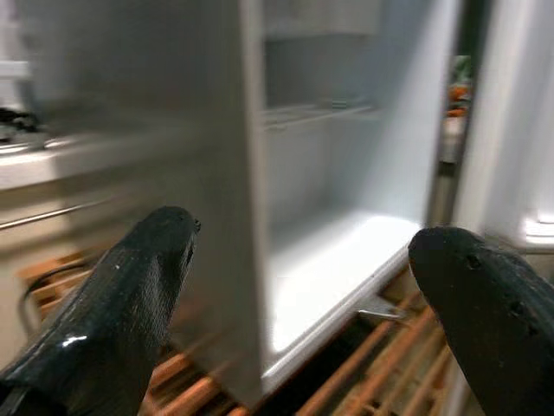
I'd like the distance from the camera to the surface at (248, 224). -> around 0.242 m
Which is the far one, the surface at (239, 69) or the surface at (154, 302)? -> the surface at (239, 69)
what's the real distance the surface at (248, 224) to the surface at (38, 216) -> around 0.454 m
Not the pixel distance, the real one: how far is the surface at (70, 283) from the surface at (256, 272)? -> around 0.417 m
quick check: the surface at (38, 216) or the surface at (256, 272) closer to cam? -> the surface at (256, 272)
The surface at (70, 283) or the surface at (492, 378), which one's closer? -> the surface at (492, 378)
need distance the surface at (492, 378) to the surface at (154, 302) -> around 0.071 m
